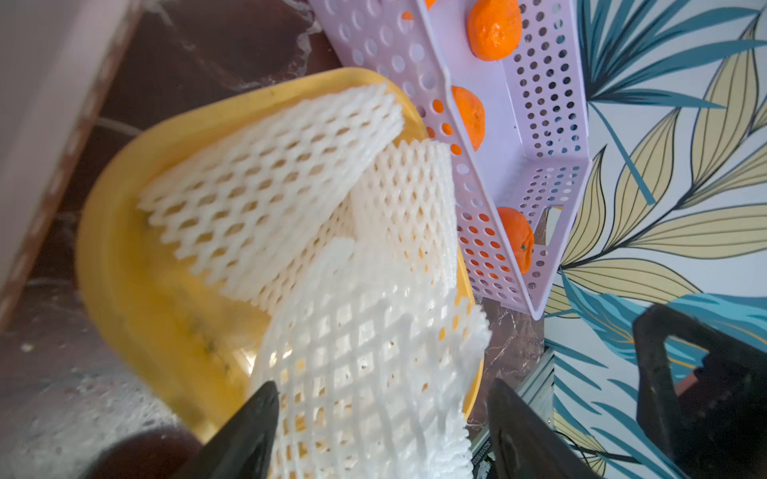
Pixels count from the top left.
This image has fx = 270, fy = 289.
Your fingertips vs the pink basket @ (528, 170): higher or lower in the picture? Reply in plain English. The fingertips are lower in the picture.
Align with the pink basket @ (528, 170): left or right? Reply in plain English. To reach the pink basket @ (528, 170), the hand has to go right.
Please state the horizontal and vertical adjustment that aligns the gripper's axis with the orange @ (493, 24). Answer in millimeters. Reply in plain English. The alignment correction needed for the orange @ (493, 24) in the end effector's frame is 112 mm right and 147 mm up.
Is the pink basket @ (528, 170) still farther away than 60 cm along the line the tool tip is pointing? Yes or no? no
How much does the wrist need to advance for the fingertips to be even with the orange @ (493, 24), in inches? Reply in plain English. The approach depth from the fingertips to the orange @ (493, 24) is about 10.6 in.
